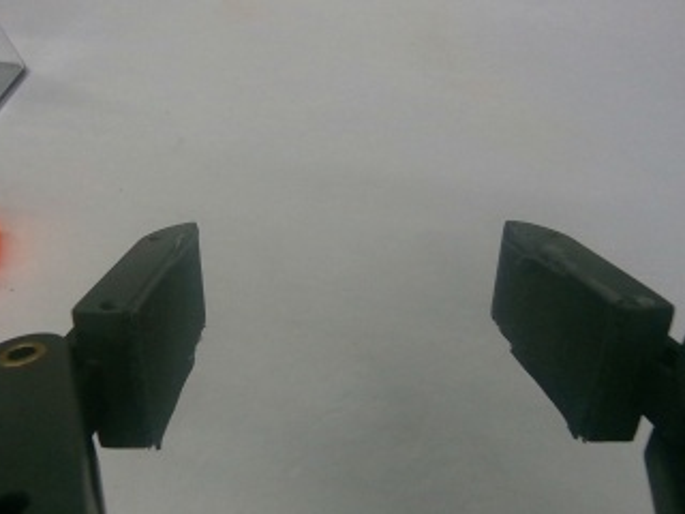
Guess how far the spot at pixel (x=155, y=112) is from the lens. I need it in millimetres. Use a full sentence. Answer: The distance between the lens and the spot at pixel (x=155, y=112) is 196mm.
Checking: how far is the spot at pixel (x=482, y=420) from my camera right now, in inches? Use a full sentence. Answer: The distance from the camera to the spot at pixel (x=482, y=420) is 5.1in.
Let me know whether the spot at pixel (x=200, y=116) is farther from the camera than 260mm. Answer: no
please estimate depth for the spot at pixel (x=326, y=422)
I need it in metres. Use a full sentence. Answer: The distance between the lens and the spot at pixel (x=326, y=422) is 0.129m.
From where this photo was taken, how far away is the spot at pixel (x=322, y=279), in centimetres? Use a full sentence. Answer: Relative to the camera, the spot at pixel (x=322, y=279) sits at a depth of 15.2cm.
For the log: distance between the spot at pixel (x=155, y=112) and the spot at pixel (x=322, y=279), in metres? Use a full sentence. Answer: The spot at pixel (x=155, y=112) and the spot at pixel (x=322, y=279) sit about 0.110m from each other.
